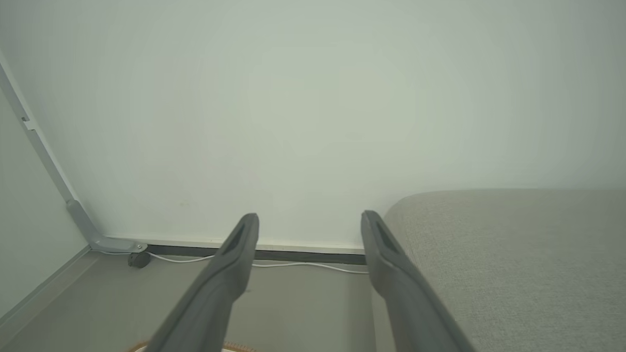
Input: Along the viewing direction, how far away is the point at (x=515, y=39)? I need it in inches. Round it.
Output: That's 18 inches.
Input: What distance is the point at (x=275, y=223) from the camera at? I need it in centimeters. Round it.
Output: Maybe 75 centimeters.
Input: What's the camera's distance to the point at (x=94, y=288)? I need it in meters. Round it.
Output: The point at (x=94, y=288) sits about 0.74 meters away.
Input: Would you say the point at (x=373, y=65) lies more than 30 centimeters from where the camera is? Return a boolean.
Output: true
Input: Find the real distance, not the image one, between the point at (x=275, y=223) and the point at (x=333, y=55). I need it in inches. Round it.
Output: Somewhere around 19 inches.
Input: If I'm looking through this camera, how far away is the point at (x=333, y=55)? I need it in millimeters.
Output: The camera is 509 millimeters from the point at (x=333, y=55).
